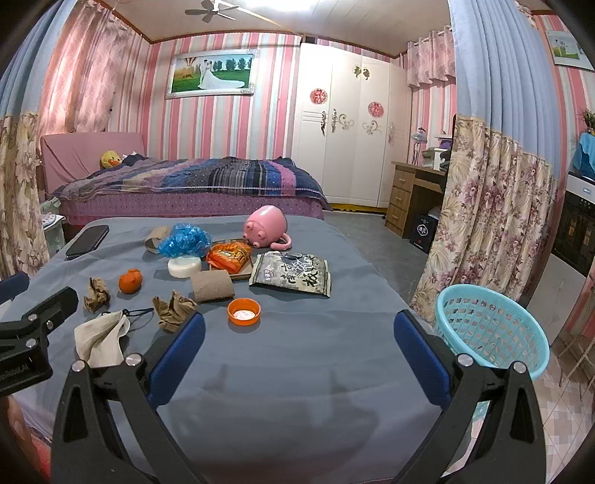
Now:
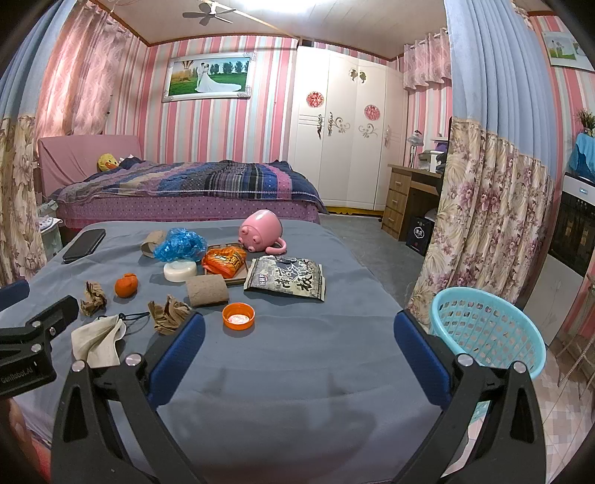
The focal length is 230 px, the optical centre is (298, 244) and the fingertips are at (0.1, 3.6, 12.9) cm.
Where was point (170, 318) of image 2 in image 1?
[175, 314]
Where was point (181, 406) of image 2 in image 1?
[186, 403]
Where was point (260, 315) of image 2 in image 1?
[266, 311]
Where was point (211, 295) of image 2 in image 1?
[216, 291]
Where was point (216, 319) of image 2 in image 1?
[221, 315]
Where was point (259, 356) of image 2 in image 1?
[265, 352]
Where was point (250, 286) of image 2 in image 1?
[256, 282]
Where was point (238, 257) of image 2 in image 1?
[243, 252]
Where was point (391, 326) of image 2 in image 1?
[392, 326]
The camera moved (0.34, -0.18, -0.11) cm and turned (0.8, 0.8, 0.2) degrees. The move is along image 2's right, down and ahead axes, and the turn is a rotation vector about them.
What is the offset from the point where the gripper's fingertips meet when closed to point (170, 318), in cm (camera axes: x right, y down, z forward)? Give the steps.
In image 1: (175, 314)
Lens distortion: too large to triangulate
Depth ≈ 21.6 cm
Right of the camera ≈ -14.1 cm
Down from the camera ≈ 8.2 cm
From the fingertips = (right, down, depth) - fingertips = (-14.1, 8.2, 21.6) - (0.1, 3.6, 12.9) = (-14.2, 4.6, 8.7) cm
Is that point where the fingertips would close? no
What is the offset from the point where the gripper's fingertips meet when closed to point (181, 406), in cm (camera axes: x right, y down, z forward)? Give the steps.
In image 1: (186, 403)
Lens distortion: too large to triangulate
Depth ≈ 14.6 cm
Right of the camera ≈ -10.4 cm
Down from the camera ≈ 14.4 cm
From the fingertips = (right, down, depth) - fingertips = (-10.4, 14.4, 14.6) - (0.1, 3.6, 12.9) = (-10.5, 10.8, 1.7) cm
Is that point where the fingertips would close? no
